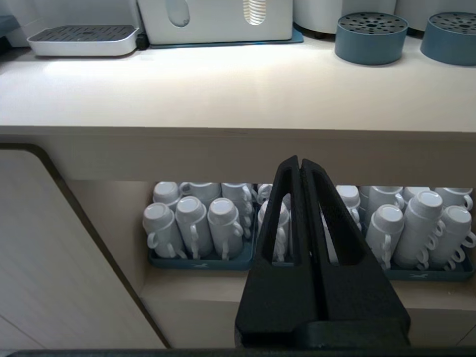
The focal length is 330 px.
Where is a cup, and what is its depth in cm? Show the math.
Position in the image: (191, 217)
Opposite edges: (179, 229), (208, 225)
Span in the image = √((208 − 179)² + (229 − 225)²) = 29 px
True span ≈ 6.8 cm
Distance from the camera = focal length × true span ÷ span in the image = 330 × 6.8 ÷ 29 = 77.4 cm
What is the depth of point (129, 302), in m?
0.767
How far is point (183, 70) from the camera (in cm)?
54.8
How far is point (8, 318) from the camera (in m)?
0.875
